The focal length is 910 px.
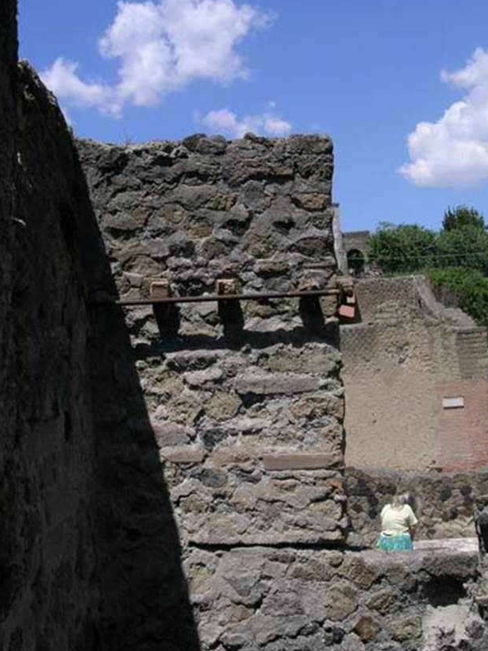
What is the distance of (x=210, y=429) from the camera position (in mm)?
4404

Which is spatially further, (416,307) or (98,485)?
(416,307)

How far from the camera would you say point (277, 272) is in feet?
14.6

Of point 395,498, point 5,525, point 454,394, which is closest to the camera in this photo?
point 5,525

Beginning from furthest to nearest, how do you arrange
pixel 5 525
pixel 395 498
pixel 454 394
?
pixel 454 394, pixel 395 498, pixel 5 525

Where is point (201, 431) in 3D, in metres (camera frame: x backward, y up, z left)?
(-4.41, -0.51, 0.20)

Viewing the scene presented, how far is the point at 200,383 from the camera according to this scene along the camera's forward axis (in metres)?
4.42

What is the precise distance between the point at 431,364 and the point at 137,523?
40.5 ft

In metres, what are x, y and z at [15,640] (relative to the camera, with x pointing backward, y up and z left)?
(-2.90, -0.99, 0.72)

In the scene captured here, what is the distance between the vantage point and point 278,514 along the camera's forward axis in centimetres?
434

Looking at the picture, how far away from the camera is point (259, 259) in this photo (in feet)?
14.7

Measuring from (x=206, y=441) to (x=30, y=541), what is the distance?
4.63 feet

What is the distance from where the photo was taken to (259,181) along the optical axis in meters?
4.50

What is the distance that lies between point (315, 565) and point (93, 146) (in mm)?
2310

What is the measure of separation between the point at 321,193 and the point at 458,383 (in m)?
12.0

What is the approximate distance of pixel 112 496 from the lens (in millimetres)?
4417

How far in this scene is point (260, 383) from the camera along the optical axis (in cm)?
440

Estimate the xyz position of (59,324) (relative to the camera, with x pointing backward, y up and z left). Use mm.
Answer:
(-3791, 5, 769)

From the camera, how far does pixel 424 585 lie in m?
4.30

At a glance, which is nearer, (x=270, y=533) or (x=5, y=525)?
(x=5, y=525)

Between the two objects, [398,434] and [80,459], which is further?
[398,434]

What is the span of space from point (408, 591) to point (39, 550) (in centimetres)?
187

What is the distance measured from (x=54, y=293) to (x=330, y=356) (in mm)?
1396
